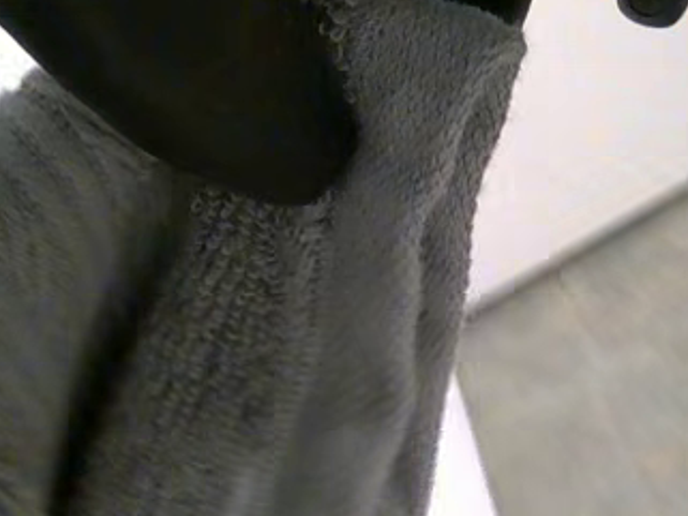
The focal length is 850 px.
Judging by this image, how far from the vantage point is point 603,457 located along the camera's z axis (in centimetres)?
68.8

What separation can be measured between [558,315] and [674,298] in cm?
11.5

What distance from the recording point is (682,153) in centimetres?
77.6

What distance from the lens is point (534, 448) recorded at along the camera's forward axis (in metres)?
0.734

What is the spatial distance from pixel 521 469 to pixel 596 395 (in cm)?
9.3

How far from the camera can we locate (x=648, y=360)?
721mm

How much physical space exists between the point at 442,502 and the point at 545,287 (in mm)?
308

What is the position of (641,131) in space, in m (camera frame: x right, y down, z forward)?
(0.272, -0.115, 0.751)

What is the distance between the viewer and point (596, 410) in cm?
72.0

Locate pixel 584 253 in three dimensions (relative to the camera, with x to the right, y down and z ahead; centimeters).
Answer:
(24.4, -0.4, 84.2)

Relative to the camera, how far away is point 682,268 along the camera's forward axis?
76.2 centimetres

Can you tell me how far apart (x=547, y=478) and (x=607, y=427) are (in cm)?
6.7

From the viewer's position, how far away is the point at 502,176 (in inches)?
29.91

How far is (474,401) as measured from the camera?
809 mm
